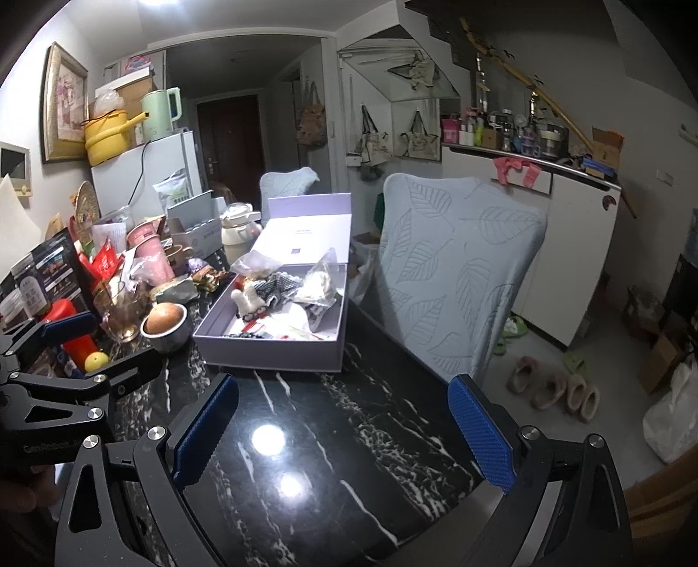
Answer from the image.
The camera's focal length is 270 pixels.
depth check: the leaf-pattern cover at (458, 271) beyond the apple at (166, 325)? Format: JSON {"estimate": true}
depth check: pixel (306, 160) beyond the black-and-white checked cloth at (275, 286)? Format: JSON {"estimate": true}
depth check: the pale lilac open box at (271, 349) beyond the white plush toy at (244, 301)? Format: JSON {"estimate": false}
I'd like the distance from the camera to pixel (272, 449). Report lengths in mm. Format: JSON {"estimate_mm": 268}
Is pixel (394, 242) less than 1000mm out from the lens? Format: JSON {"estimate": true}
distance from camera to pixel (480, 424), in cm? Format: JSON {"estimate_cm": 8.2}
